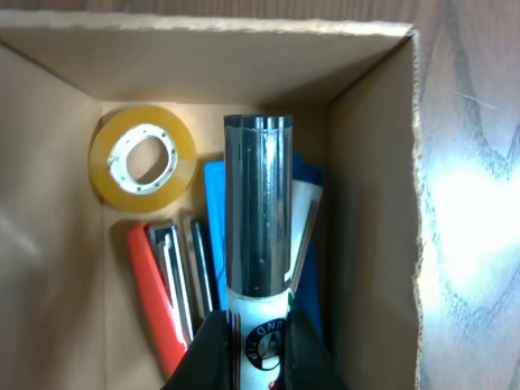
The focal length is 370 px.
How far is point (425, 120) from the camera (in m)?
0.21
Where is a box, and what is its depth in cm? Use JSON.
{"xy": [21, 328], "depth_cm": 13.3}
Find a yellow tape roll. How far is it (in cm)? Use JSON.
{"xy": [144, 122], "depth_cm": 18.7}
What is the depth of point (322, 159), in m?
0.21
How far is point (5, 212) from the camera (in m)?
0.12
